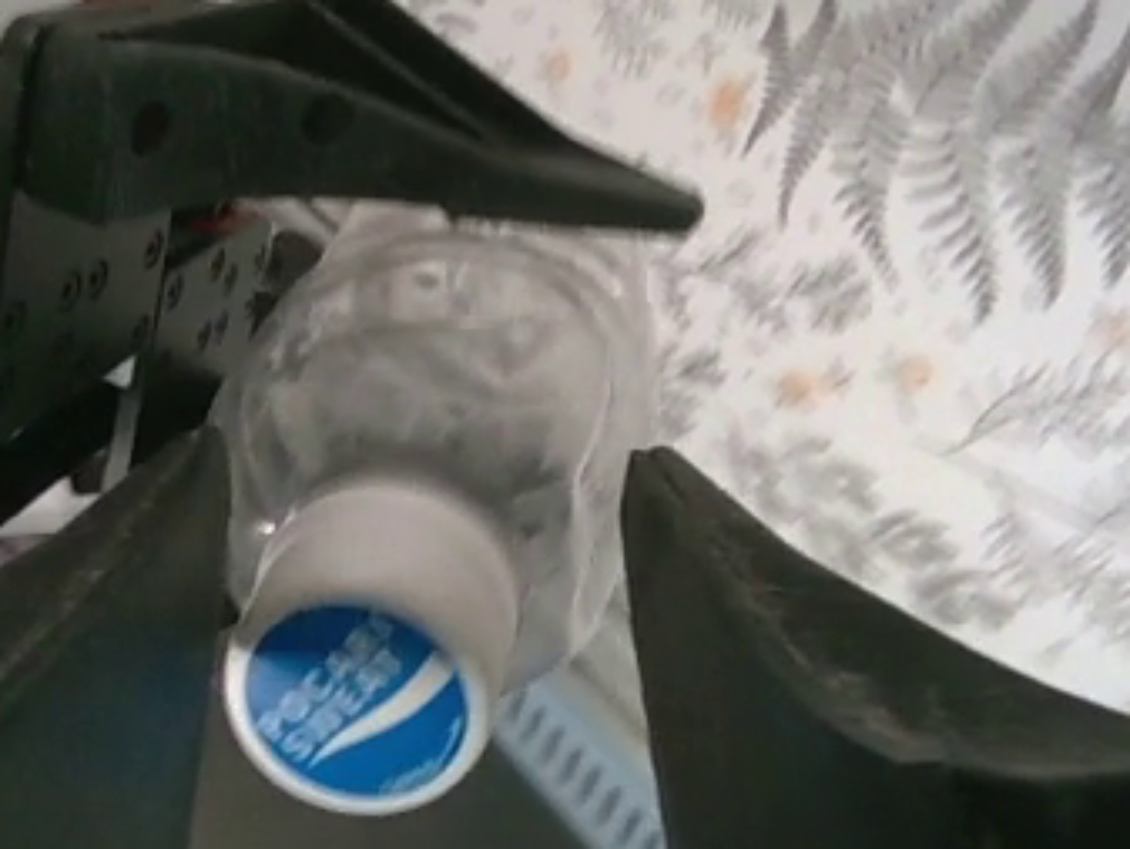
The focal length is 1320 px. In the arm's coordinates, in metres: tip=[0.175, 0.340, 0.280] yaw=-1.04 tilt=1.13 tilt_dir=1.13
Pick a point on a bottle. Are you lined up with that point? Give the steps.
Bottle: at (437, 417)
Spot straight below the gripper: (424, 466)
Offset right in the image ≈ -0.014 m
Offset up in the image ≈ 0.004 m
Image right, in the arm's axes = (cos(yaw), sin(yaw)) = (cos(-1.04), sin(-1.04)) = (0.506, -0.862)
Image up, in the arm's axes = (-sin(yaw), cos(yaw)) = (0.862, 0.506)
Move = offset right * image right + offset up * image up = -0.014 * (0.506, -0.862) + 0.004 * (0.862, 0.506) = (-0.004, 0.014) m
Target = tip + move = (0.175, 0.340) + (-0.004, 0.014) = (0.171, 0.354) m
Length of the move = sqrt((-0.004)^2 + 0.014^2) = 0.015 m
Lined up (within 0.02 m)? 0.015 < 0.02, so yes
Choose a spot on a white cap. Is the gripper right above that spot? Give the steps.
White cap: at (370, 652)
Spot straight below the gripper: (424, 466)
Offset right in the image ≈ 0.008 m, ignoring height (the point only appears left of the landing spot because of the viewpoint)
Offset up in the image ≈ -0.016 m
Image right, in the arm's axes = (cos(yaw), sin(yaw)) = (cos(-1.04), sin(-1.04)) = (0.506, -0.862)
Image up, in the arm's axes = (-sin(yaw), cos(yaw)) = (0.862, 0.506)
Move = offset right * image right + offset up * image up = 0.008 * (0.506, -0.862) + (-0.016) * (0.862, 0.506) = (-0.010, -0.015) m
Target = tip + move = (0.175, 0.340) + (-0.010, -0.015) = (0.165, 0.325) m
Length of the move = sqrt((-0.010)^2 + (-0.015)^2) = 0.018 m
Lined up (within 0.02 m)? 0.018 < 0.02, so yes
